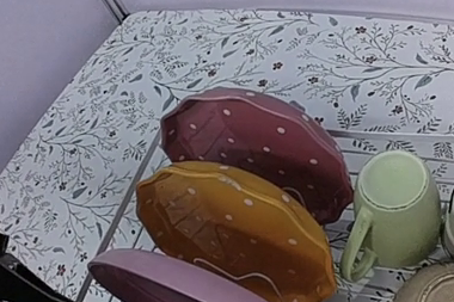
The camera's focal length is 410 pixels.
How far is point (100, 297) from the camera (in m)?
0.480
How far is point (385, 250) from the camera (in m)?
0.331
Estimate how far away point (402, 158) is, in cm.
31.4
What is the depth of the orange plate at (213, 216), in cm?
34.2
